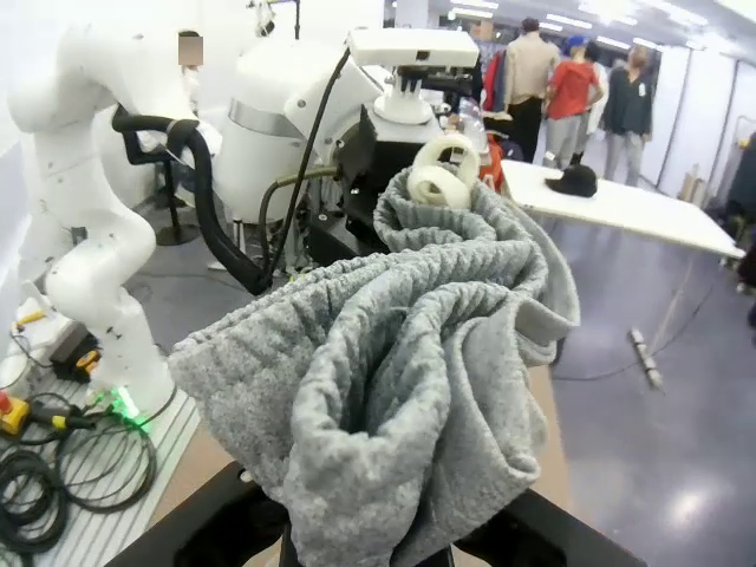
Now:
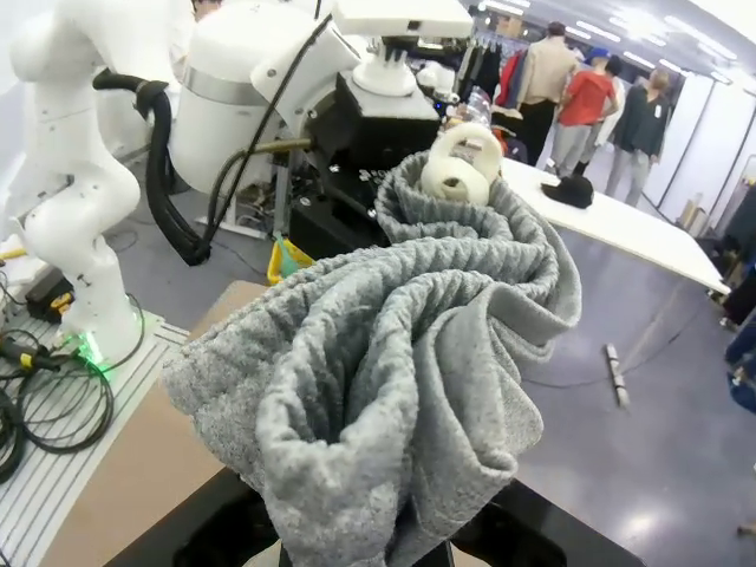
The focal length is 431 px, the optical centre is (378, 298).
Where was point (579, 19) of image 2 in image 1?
[548, 12]
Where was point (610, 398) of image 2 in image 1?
[642, 382]
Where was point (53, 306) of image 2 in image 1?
[79, 365]
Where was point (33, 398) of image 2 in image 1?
[72, 460]
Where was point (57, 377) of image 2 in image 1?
[93, 436]
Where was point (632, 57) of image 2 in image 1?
[605, 41]
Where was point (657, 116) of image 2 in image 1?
[642, 95]
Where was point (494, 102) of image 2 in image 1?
[482, 107]
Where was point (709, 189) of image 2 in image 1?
[704, 158]
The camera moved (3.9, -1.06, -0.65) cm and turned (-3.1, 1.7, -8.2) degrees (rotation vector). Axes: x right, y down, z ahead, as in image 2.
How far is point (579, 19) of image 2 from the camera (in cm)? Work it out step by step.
Same point in image 1: (548, 12)
Lens distortion: too large to triangulate
Estimated depth ≈ 460.2 cm
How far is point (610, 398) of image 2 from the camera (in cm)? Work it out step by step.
Same point in image 1: (642, 382)
Lens distortion: too large to triangulate
Estimated depth ≈ 200.2 cm
